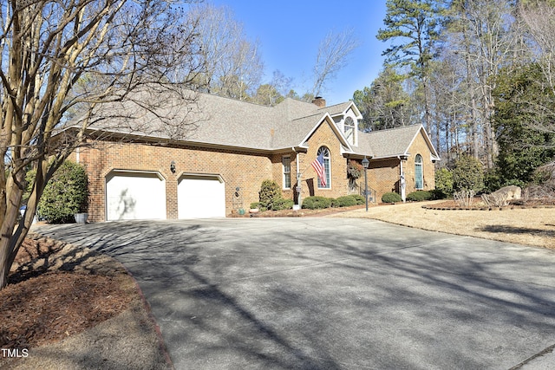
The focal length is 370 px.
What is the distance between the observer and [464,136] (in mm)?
40250

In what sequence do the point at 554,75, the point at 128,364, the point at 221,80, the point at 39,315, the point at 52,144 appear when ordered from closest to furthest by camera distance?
the point at 128,364, the point at 39,315, the point at 52,144, the point at 554,75, the point at 221,80

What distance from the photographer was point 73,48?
18.2 feet

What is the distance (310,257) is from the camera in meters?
7.61

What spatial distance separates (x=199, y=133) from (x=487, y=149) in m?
25.3

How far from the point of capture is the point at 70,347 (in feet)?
11.6

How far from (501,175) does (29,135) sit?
2119 cm

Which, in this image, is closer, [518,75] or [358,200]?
[518,75]

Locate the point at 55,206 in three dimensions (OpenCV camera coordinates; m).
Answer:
(-8.05, 0.79, 13.35)

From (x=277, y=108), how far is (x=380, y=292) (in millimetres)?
20703

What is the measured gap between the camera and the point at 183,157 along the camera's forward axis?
17234 mm

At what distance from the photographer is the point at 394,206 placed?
20172 millimetres

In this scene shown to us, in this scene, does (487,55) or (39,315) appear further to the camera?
(487,55)

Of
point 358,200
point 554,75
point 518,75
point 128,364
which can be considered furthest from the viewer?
point 358,200

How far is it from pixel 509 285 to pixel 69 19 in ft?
23.1

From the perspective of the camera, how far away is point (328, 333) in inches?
153

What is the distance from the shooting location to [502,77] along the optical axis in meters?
19.3

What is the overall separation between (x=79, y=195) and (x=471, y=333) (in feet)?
45.1

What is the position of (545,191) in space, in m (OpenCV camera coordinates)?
(12.69, 0.29, 17.38)

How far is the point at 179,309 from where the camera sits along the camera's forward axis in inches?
179

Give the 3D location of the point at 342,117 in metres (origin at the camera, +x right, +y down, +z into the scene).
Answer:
(4.32, -4.46, 24.23)

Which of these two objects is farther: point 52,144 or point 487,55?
point 487,55

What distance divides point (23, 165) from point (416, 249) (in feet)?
25.4
